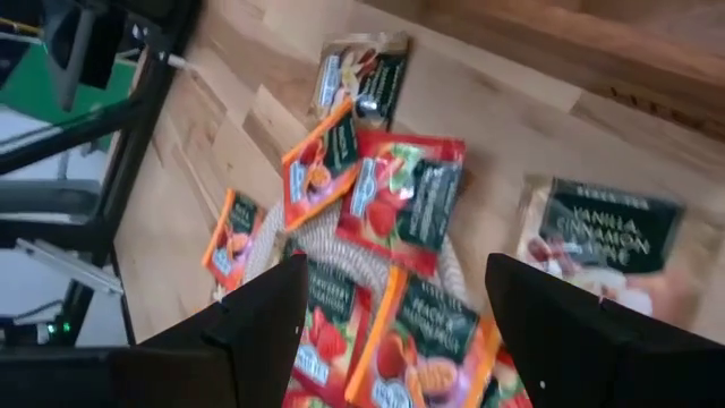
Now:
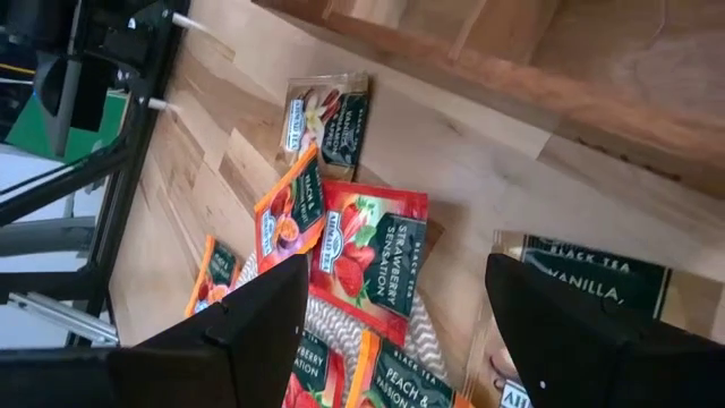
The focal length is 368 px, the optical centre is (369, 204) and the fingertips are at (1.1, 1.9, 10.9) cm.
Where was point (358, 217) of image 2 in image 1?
[393, 163]
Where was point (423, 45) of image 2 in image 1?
out of view
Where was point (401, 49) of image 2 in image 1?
[450, 3]
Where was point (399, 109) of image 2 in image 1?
[436, 67]
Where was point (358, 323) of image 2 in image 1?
[386, 261]
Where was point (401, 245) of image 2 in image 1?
[435, 188]
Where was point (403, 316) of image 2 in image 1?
[433, 252]
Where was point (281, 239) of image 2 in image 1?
[311, 186]
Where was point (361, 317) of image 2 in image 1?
[390, 255]
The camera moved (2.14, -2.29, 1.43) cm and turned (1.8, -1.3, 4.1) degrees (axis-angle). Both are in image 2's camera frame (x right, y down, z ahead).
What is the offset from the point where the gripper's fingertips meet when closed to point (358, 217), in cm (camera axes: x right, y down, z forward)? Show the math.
Same point in image 1: (393, 163)
Lens distortion: small
Corrected for the turn = (393, 163) rotated by (-1.8, 1.3, -4.1) degrees = (399, 173)
Parallax in y = 173 - 217 = -44 px
Pixels from centre = 173 - 204 = -31 px
Depth = (focal length × move down - pixels from centre × move ahead) / parallax = (368 × (-2.29) - (-31) × 1.43) / (-44) = (-842.72 - (-44.33)) / (-44) = -798.39 / (-44) = 18.1 cm
Right of the camera = (x - centre x) × depth / focal length = (358 - 369) × 18.1 / 368 = -0.5 cm
Down from the camera = (y - centre y) × depth / focal length = (217 - 204) × 18.1 / 368 = 0.6 cm
From the fingertips = (right, down, depth) - fingertips = (-0.5, 0.6, 18.1) - (1.1, 1.9, 10.9) = (-1.6, -1.3, 7.2) cm
Is that point where the fingertips would close? no
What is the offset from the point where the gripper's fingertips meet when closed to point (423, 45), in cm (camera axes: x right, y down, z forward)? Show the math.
Same point in image 1: out of view, so can't triangulate
Depth by eye ≈ 12.3 cm
Right of the camera = (x - centre x) × depth / focal length = (423 - 369) × 12.3 / 368 = 1.8 cm
Down from the camera = (y - centre y) × depth / focal length = (45 - 204) × 12.3 / 368 = -5.3 cm
From the fingertips = (right, down, depth) - fingertips = (1.8, -5.3, 12.3) - (1.1, 1.9, 10.9) = (0.7, -7.2, 1.4) cm
Is that point where the fingertips would close? no
